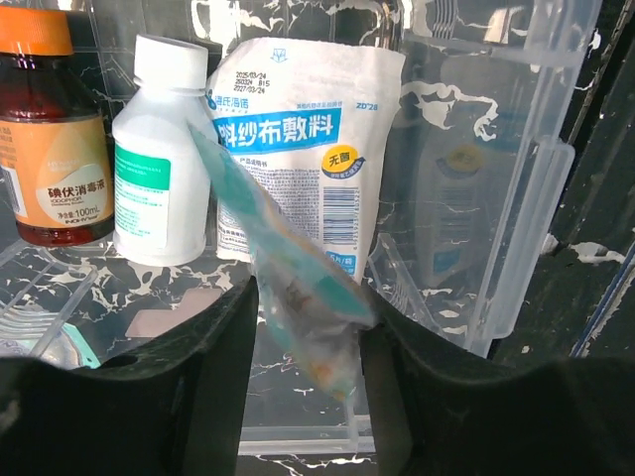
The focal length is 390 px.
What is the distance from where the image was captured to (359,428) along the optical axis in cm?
14.1

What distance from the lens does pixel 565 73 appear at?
83 millimetres

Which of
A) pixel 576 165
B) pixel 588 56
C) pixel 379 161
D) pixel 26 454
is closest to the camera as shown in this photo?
pixel 26 454

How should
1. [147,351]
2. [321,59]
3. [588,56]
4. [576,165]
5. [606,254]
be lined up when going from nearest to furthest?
[147,351], [321,59], [588,56], [576,165], [606,254]

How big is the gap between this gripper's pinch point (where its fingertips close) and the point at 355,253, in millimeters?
48

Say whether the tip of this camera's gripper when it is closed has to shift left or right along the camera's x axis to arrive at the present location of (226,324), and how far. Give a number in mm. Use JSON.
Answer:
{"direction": "left", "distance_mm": 20}

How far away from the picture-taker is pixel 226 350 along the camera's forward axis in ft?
0.325

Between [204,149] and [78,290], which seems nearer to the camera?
[204,149]

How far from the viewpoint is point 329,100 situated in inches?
6.17

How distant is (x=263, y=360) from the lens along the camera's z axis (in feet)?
0.938

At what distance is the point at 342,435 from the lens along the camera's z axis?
13.9cm

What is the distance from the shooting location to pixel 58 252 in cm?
23.5

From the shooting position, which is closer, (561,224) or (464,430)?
(464,430)

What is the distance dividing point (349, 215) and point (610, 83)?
0.159 metres

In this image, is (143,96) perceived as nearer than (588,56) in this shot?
Yes

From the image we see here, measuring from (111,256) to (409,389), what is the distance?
0.718 feet

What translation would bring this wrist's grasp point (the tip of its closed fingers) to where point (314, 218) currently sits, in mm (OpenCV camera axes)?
(4, -29, 31)

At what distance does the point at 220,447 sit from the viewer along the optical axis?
0.311 feet

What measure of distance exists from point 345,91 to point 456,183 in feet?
0.339

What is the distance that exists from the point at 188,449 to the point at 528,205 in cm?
9.6

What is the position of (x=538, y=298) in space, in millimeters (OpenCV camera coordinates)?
(160, 41, 272)

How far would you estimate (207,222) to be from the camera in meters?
0.228

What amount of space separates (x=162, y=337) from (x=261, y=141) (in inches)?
3.98

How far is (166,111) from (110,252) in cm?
11.5

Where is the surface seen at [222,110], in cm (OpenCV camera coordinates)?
(-3.8, -5.6, 16.7)

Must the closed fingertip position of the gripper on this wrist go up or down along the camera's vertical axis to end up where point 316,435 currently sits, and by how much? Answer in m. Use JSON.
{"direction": "down", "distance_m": 0.051}

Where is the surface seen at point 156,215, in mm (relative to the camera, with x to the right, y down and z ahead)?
(-70, -11, 176)
